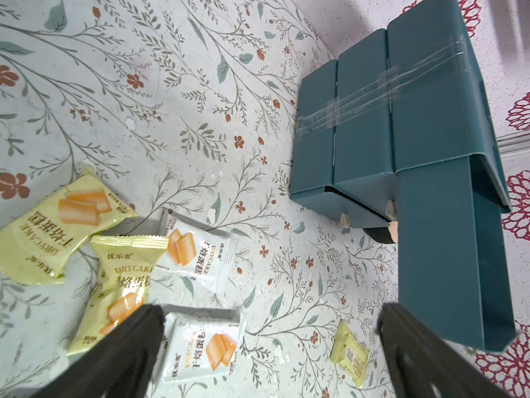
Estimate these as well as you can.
| Camera frame vertical offset sign from the gripper's centerline for the yellow foil packet at pixel (350,351) | down |
| Camera frame vertical offset sign from the gripper's centerline for the white packet at pixel (204,340) | down |
| remaining TCP advance to the white packet at pixel (204,340) (mm) | 73 |
| jaw tips to the yellow foil packet at pixel (350,351) forward along the approach axis (mm) | 150 |
| the white packet at pixel (204,340) side relative to gripper (left/right) | left |
| side shift to align with the yellow foil packet at pixel (350,351) (mm) | 109 to the right |
